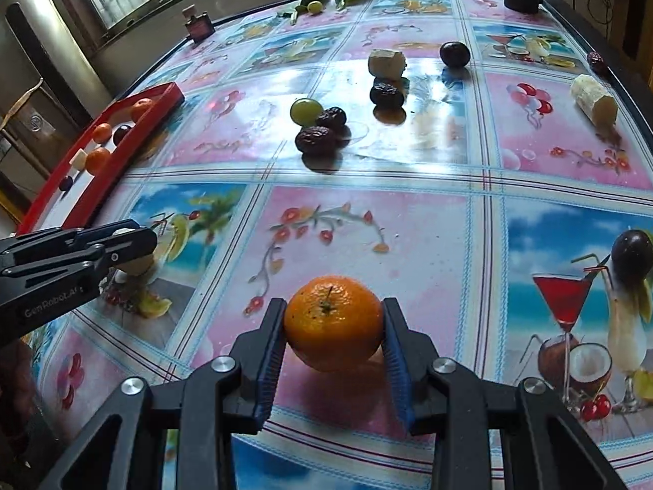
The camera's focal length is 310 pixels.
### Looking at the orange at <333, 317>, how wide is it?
Somewhere near 3.4 centimetres.

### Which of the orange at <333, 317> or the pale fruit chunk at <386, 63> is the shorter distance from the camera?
The nearer one is the orange.

